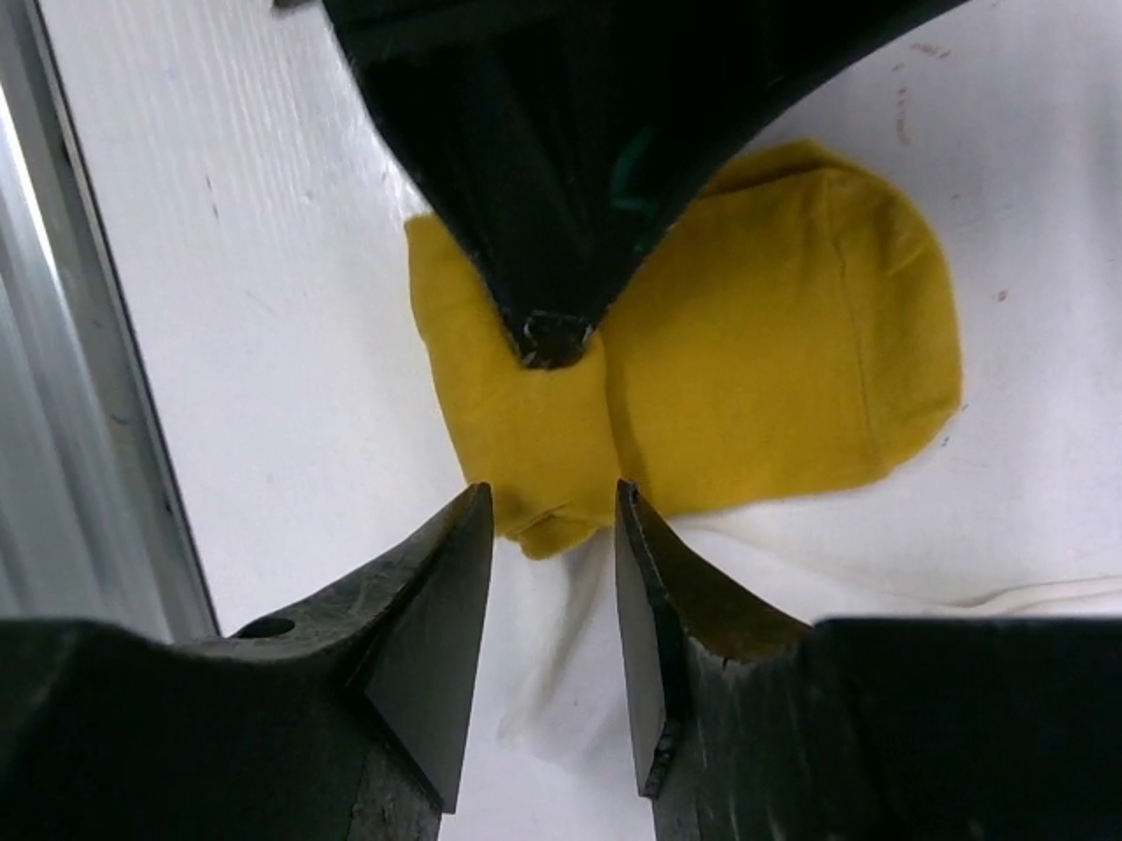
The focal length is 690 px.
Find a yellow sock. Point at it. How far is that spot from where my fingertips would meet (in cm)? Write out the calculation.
Where the fingertips would meet: pixel (550, 502), depth ≈ 14.9 cm
Yellow sock: pixel (789, 351), depth ≈ 17.6 cm
Ahead = object depth - fingertip depth = 17.6 - 14.9 = 2.7 cm
Right of the fingertips ≈ 6.0 cm
Down from the fingertips ≈ -3.5 cm
Distance = √(ahead² + right² + down²) = √(2.7² + 6.0² + (-3.5)²) = 7.5 cm
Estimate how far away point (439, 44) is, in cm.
9.9
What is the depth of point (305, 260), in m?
0.188
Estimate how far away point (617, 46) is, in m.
0.102
